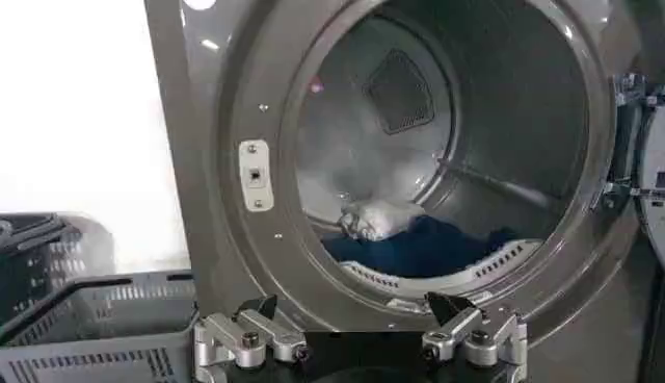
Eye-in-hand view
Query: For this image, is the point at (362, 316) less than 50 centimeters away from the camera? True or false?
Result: True.
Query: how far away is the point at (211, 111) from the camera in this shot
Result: 20.2 centimeters.
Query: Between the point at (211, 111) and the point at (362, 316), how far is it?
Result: 17.4 centimeters.
